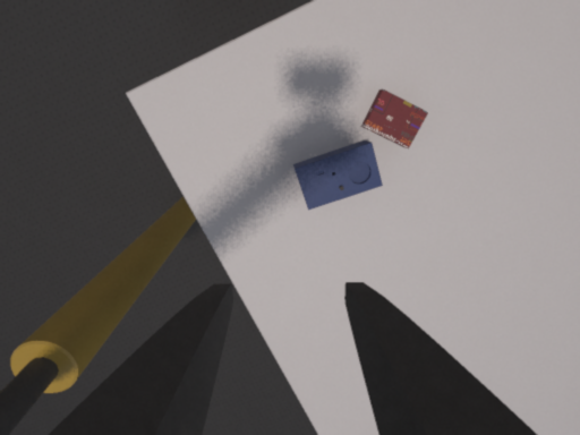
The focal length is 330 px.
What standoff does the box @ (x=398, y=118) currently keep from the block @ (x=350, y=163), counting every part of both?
12 millimetres
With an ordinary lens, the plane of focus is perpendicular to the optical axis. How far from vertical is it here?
72 deg
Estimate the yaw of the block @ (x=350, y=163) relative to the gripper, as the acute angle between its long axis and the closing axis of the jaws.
18 deg
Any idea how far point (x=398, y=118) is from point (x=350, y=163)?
76 millimetres
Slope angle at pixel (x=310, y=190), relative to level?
0 deg
